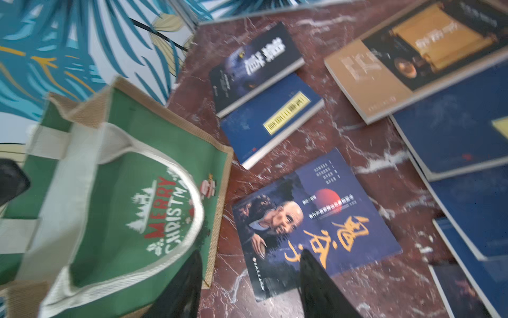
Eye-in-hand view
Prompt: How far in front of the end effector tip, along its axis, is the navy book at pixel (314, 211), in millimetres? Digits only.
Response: 149

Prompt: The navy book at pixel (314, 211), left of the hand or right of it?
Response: right

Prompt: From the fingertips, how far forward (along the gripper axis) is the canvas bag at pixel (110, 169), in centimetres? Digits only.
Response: 9.9

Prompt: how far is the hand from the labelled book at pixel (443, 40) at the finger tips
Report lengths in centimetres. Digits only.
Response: 38.4

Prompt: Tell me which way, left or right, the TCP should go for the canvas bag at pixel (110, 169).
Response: left

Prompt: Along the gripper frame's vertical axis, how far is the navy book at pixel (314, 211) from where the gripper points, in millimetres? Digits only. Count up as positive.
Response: -105

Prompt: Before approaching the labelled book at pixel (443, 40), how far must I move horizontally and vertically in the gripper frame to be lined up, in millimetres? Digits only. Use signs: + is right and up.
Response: 278, 112

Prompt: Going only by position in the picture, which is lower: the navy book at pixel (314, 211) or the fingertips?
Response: the fingertips

